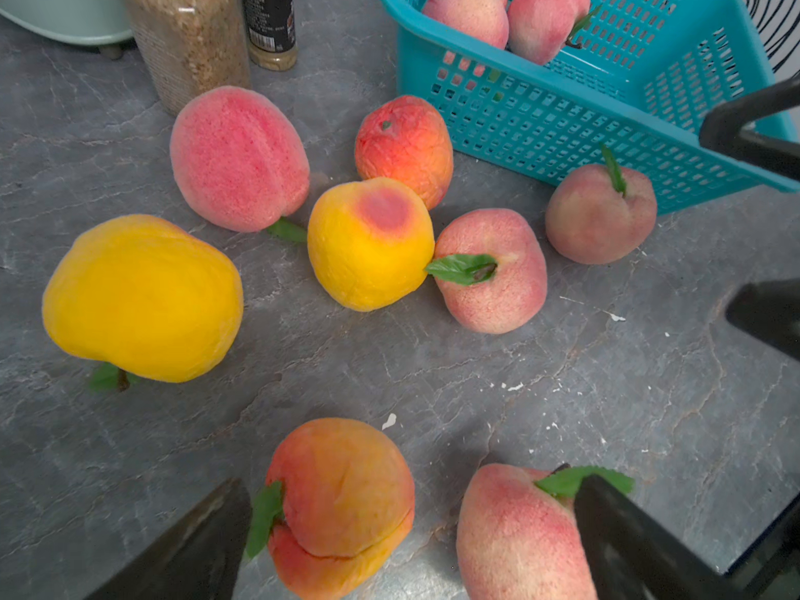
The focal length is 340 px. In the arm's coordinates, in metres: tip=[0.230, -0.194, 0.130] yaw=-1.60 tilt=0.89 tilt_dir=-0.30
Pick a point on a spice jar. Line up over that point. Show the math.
Spice jar: pixel (186, 19)
Going straight down, the gripper lands at: (367, 473)
Offset right in the picture ≈ -0.108 m
Offset up in the picture ≈ 0.206 m
Picture right, in the arm's axes = (cos(yaw), sin(yaw)) = (cos(-1.60), sin(-1.60)) = (-0.029, -1.000)
Picture up, in the arm's axes = (-sin(yaw), cos(yaw)) = (1.000, -0.029)
Move = offset right · picture right + offset up · picture up = -0.108 · (-0.029, -1.000) + 0.206 · (1.000, -0.029) = (0.209, 0.102) m
Target = tip + move = (0.230, -0.194) + (0.209, 0.102) = (0.439, -0.092) m
Distance to move = √(0.209² + 0.102²) = 0.233 m
Already lined up (within 0.02 m)? 0.233 ≥ 0.02, so no
